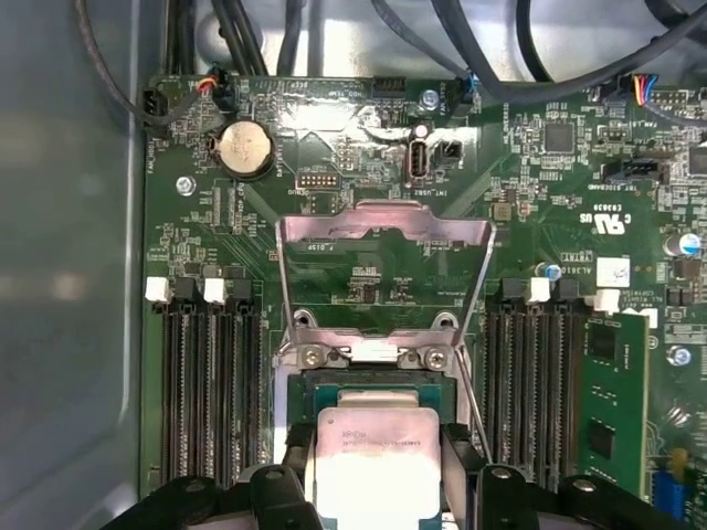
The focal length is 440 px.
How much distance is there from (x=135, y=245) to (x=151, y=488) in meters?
0.095

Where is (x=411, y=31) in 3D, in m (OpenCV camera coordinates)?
(0.026, -0.102, 0.186)

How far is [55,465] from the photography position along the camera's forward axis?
0.411 feet

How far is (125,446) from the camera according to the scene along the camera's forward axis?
162 millimetres

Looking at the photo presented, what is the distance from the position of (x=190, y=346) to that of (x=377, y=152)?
0.340ft

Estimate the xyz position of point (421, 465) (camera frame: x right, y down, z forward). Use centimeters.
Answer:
(2.4, 6.8, 15.1)

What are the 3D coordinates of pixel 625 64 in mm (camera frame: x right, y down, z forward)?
(102, -76, 161)

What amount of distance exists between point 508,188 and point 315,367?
102 mm

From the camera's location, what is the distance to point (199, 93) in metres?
0.155

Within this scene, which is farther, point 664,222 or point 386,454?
point 664,222

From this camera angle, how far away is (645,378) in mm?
137

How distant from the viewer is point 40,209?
116mm

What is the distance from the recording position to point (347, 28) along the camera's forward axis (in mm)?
186

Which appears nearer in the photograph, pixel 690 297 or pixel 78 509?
pixel 78 509

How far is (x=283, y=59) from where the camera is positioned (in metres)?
0.184

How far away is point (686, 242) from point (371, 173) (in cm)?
12.2

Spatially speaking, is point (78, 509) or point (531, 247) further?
point (531, 247)

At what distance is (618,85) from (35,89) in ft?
0.621

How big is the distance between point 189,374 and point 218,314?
27 millimetres

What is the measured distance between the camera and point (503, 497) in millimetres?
97

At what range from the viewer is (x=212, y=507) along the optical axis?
98 mm
